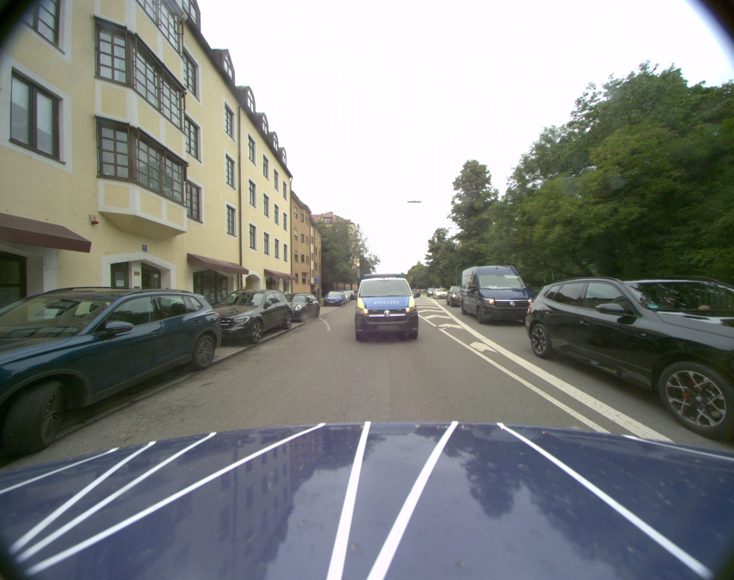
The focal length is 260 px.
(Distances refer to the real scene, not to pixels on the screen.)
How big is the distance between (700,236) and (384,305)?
1424 centimetres

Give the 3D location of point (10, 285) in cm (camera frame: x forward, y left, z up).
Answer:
(684, 951, 20)

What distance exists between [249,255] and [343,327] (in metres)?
11.8

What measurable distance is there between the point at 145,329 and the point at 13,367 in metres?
1.59

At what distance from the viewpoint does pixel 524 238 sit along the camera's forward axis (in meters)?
18.6

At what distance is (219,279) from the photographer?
633 inches

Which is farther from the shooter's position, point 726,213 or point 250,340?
point 726,213

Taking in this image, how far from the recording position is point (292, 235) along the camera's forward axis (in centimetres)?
2988

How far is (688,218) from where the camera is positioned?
40.0ft

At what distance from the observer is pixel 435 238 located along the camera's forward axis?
6256 cm

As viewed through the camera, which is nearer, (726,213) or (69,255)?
(69,255)

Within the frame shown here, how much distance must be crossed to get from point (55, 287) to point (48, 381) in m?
6.99

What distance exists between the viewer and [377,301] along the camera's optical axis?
7348 mm

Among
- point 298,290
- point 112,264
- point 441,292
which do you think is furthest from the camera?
point 441,292

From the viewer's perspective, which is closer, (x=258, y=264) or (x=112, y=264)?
(x=112, y=264)

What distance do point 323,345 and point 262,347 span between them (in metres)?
1.89

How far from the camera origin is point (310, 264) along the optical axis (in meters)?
37.6

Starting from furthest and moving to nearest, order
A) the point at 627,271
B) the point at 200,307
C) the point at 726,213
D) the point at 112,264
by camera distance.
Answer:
the point at 627,271
the point at 726,213
the point at 112,264
the point at 200,307

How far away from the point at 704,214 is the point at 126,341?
72.0 feet

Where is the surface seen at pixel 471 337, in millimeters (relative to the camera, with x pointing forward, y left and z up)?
(8361, -3335, -1456)

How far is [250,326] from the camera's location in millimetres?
7398

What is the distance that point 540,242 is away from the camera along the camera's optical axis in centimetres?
1508

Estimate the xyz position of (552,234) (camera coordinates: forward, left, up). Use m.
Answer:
(14.58, -10.42, 3.29)
